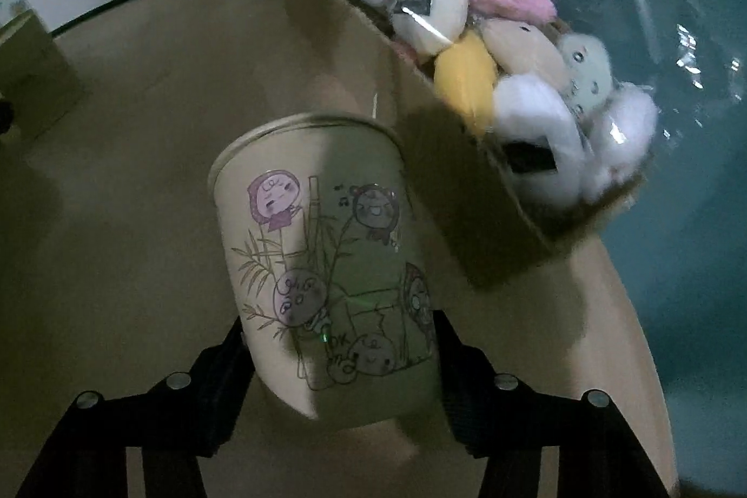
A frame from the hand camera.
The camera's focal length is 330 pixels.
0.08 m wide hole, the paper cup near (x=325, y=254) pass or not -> Yes.
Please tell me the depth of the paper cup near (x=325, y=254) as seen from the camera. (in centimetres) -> 8.0
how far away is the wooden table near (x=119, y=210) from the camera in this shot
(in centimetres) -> 15.4
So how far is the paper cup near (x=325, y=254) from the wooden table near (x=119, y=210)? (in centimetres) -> 14.0
